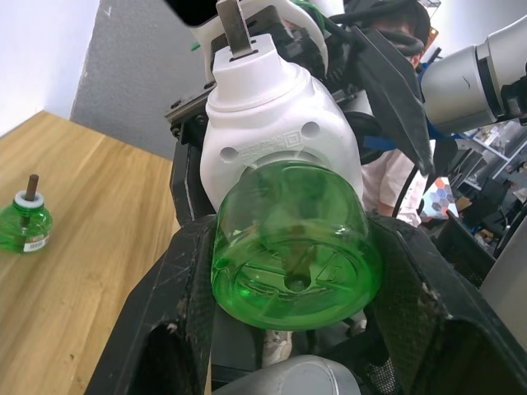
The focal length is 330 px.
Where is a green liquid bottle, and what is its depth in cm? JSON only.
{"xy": [289, 247], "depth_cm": 7.7}
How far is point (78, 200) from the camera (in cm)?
39.4
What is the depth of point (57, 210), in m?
0.36
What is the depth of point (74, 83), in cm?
63.1
